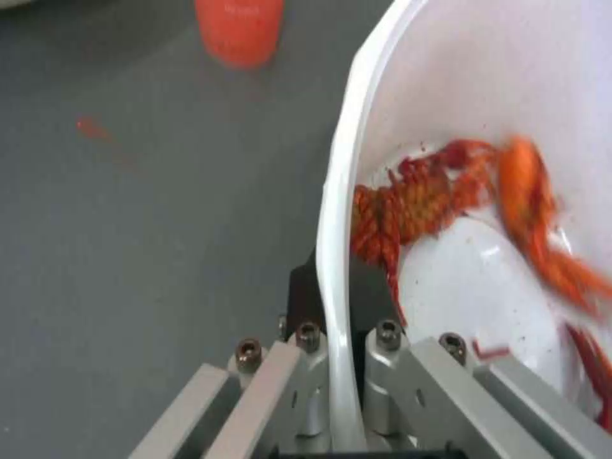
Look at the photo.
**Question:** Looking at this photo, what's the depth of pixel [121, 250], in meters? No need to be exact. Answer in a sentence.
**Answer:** In this image, the depth of pixel [121, 250] is roughly 0.15 meters.

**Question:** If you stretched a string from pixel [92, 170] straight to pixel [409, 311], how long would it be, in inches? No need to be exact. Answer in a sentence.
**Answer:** Pixel [92, 170] and pixel [409, 311] are 7 inches apart.

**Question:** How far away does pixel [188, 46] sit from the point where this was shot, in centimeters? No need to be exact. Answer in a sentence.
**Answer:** From the lens, pixel [188, 46] is about 20 centimeters away.

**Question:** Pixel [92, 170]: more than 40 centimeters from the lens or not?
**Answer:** No.

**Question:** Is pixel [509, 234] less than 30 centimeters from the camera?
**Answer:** Yes.

